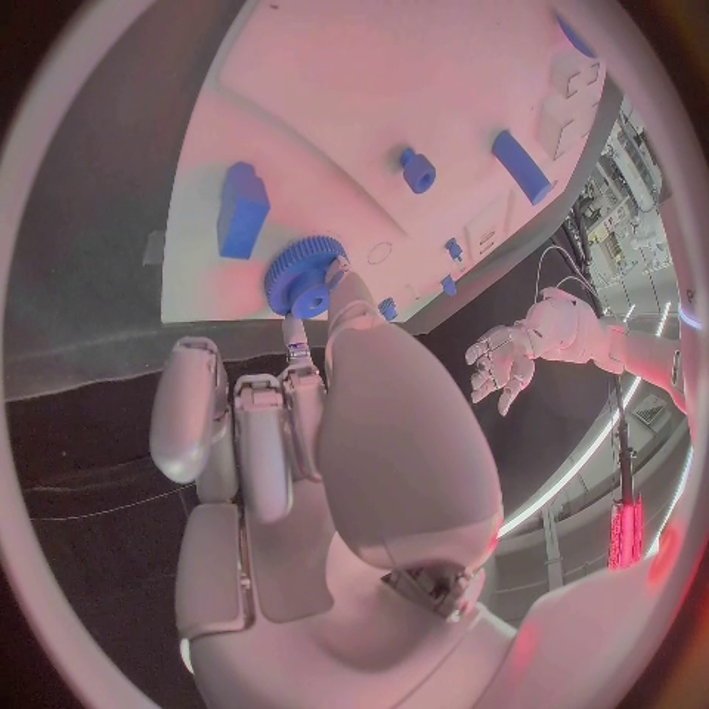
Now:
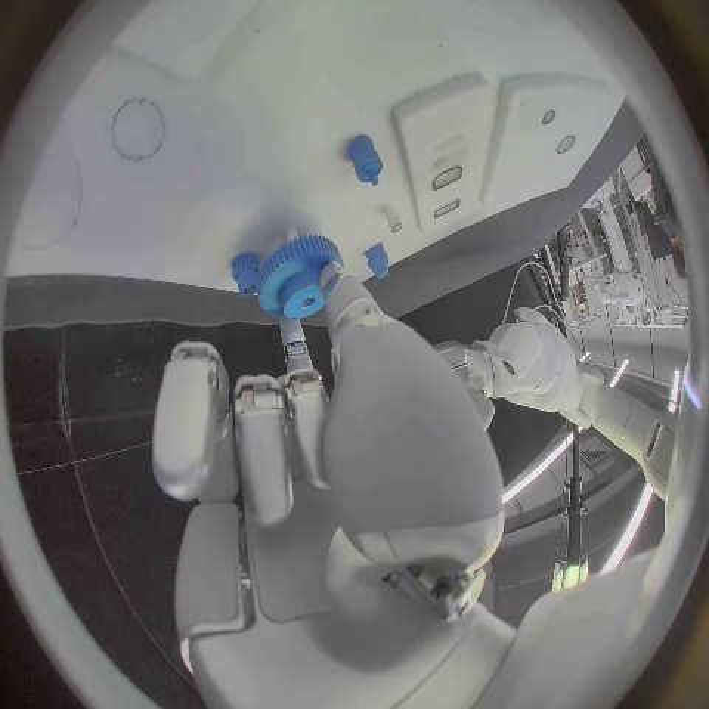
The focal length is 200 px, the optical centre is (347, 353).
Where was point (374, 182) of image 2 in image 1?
[459, 260]
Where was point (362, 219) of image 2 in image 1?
[444, 267]
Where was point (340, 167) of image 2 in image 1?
[441, 251]
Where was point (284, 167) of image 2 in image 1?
[421, 258]
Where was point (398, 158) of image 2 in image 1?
[464, 239]
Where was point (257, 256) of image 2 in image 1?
[392, 298]
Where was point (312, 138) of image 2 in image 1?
[434, 245]
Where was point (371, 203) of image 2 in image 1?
[449, 259]
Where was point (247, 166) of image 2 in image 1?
[408, 261]
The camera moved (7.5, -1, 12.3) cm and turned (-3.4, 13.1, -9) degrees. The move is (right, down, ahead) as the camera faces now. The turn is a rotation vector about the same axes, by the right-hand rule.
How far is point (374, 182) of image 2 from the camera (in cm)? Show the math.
Match in image 1: (459, 260)
Lens distortion: too large to triangulate
Depth by eye ≈ 8.2 cm
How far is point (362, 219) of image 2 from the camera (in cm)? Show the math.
Match in image 1: (444, 267)
Lens distortion: too large to triangulate
Depth by eye ≈ 13.7 cm
